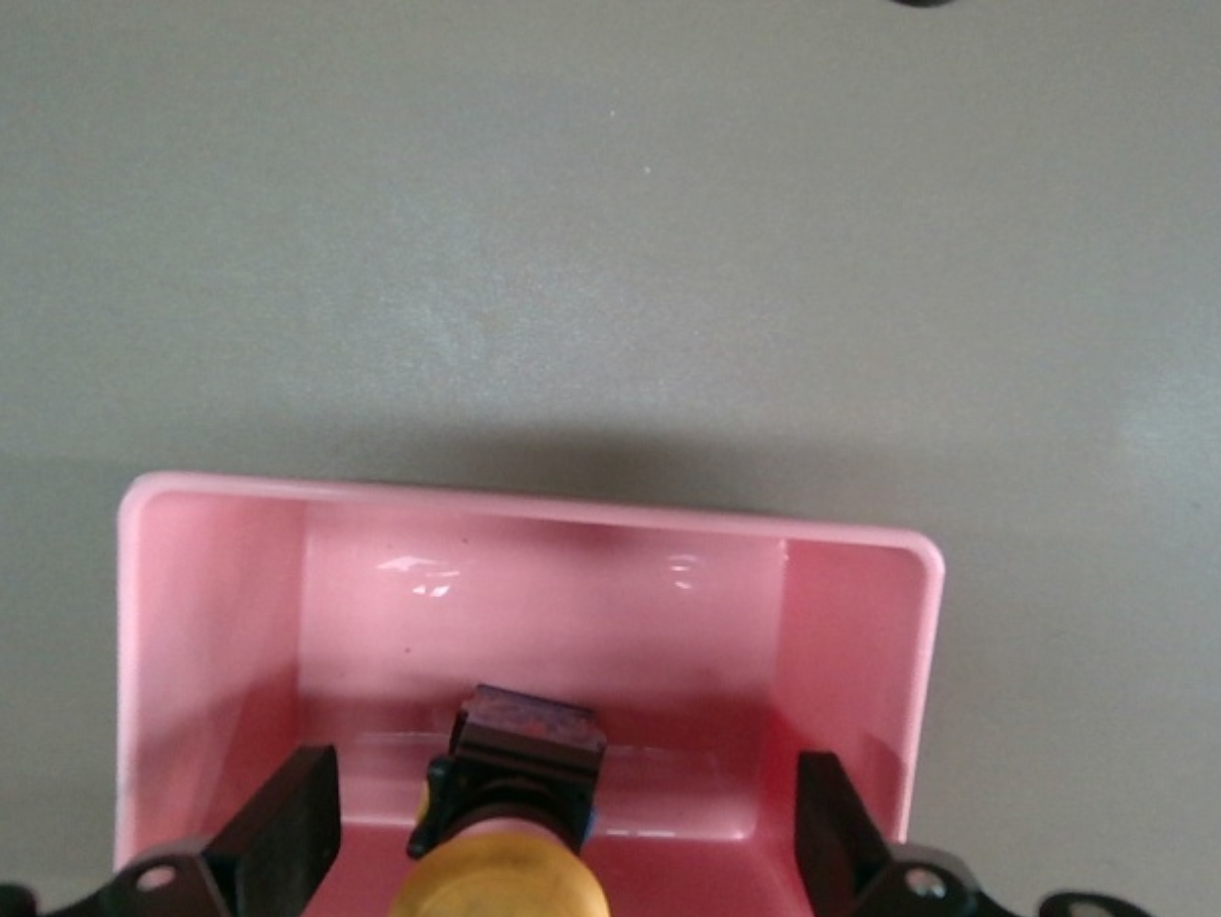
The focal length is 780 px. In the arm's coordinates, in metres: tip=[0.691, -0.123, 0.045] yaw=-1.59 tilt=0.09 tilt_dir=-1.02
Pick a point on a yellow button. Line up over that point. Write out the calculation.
Yellow button: pixel (500, 909)
Going straight down, the gripper lands at: (574, 770)
Offset right in the picture ≈ -0.013 m
Offset up in the picture ≈ -0.008 m
Picture right, in the arm's axes = (cos(yaw), sin(yaw)) = (cos(-1.59), sin(-1.59)) = (-0.019, -1.000)
Picture up, in the arm's axes = (-sin(yaw), cos(yaw)) = (1.000, -0.019)
Move = offset right × picture right + offset up × picture up = -0.013 × (-0.019, -1.000) + (-0.008) × (1.000, -0.019) = (-0.008, 0.013) m
Target = tip + move = (0.691, -0.123) + (-0.008, 0.013) = (0.683, -0.110) m
Length of the move = √((-0.008)² + 0.013²) = 0.015 m
Already lined up (within 0.02 m)? 0.015 < 0.02, so yes
